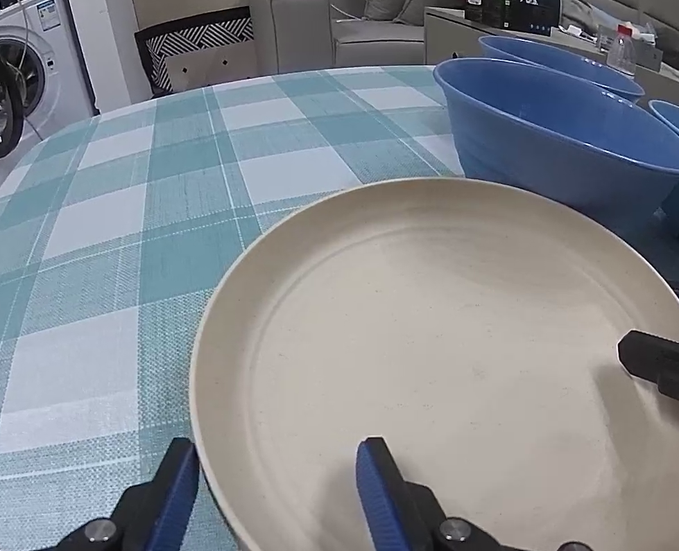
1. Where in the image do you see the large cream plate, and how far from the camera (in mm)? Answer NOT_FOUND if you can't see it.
(x=448, y=377), 154 mm
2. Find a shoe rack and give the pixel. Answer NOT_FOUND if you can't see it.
NOT_FOUND
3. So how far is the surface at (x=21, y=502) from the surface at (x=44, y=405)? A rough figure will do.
50 mm
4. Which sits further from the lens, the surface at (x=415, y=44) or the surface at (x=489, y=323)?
The surface at (x=415, y=44)
